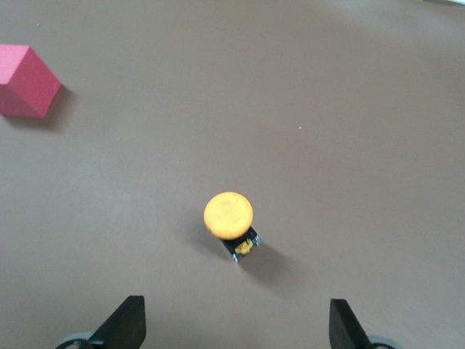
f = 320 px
Looking at the wrist camera feed, what's the up/down separation between the red cube at <24, 81> and the gripper's pointing line? Don't use digits.

Up seven inches

Which way, and how far, should the hand shift sideways to be centered on the red cube at <24, 81>? Don't use digits.

Left ten inches

Please estimate how far the red cube at <24, 81> lies ahead of the gripper tips along its pointing axis. Don't use digits.

Eight inches

How far must the fingertips go to be at the button at <229, 215>? Don't use digits.

Four inches

